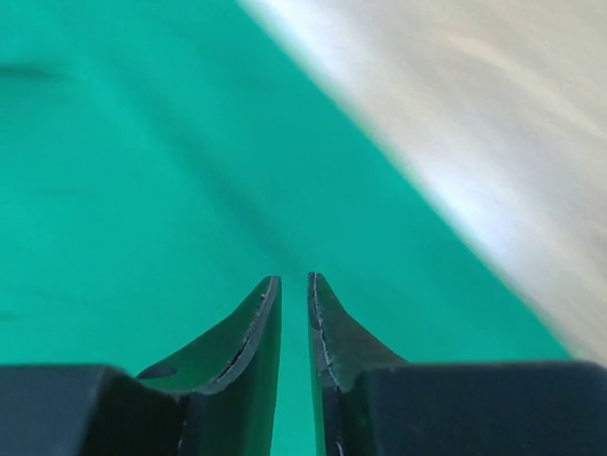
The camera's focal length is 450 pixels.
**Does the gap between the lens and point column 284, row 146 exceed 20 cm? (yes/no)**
yes

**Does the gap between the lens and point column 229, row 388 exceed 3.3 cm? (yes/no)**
yes

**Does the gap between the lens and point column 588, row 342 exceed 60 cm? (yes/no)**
no

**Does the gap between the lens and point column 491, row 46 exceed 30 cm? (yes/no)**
no

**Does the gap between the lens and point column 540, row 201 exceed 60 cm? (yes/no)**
no

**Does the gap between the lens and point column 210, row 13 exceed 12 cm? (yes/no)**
yes

